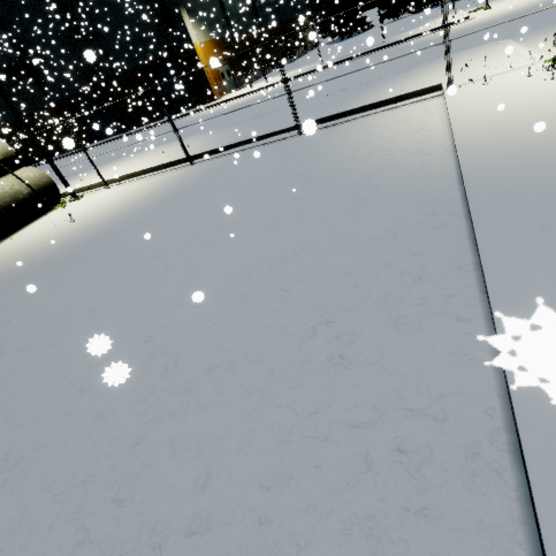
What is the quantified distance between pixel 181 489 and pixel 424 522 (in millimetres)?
2147

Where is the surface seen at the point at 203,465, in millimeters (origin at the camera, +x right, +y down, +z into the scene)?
(-712, 1813, 3503)

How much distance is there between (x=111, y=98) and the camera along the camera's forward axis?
39.9 metres

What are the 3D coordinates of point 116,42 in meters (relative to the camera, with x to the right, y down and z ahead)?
(-14.38, -21.16, 35.76)

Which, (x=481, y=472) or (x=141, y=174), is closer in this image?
(x=481, y=472)

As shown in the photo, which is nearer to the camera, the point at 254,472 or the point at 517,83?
the point at 254,472

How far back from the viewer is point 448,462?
8.88 ft

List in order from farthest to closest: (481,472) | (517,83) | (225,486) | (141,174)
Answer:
1. (141,174)
2. (517,83)
3. (225,486)
4. (481,472)

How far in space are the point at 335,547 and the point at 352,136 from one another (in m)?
11.1

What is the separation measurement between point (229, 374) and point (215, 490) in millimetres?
1412

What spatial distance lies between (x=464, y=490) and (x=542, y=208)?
13.1 feet

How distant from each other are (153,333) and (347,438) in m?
3.76

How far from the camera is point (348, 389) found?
3630 millimetres

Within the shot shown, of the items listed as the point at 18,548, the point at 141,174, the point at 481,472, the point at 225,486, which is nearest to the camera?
the point at 481,472

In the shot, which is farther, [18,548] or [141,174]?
[141,174]

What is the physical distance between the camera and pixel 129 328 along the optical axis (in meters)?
6.28

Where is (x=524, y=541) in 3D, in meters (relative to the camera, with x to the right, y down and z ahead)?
(1.58, 1.69, 2.15)

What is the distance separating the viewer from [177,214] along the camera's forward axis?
427 inches

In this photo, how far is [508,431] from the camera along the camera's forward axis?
273 centimetres

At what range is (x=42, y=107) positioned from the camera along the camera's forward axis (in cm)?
4618

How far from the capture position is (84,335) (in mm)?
6645

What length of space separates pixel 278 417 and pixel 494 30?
81.6 ft

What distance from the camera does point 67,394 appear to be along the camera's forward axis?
17.5 feet
